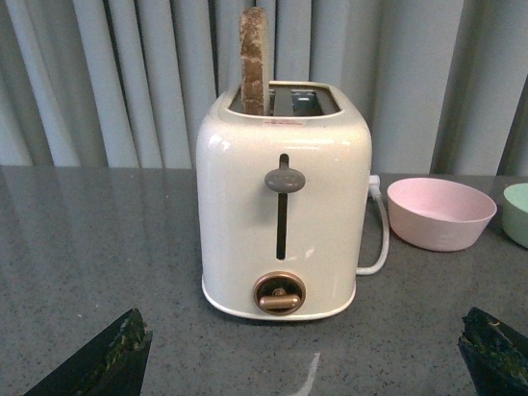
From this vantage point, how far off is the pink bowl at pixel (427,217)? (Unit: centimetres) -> I'd estimate 39.4 centimetres.
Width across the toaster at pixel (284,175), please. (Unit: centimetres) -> That'd be about 11.8 centimetres.
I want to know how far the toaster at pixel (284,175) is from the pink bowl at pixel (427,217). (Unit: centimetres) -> approx 23.1 centimetres
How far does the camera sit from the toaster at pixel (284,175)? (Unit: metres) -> It's roughly 0.225 metres from the lens.
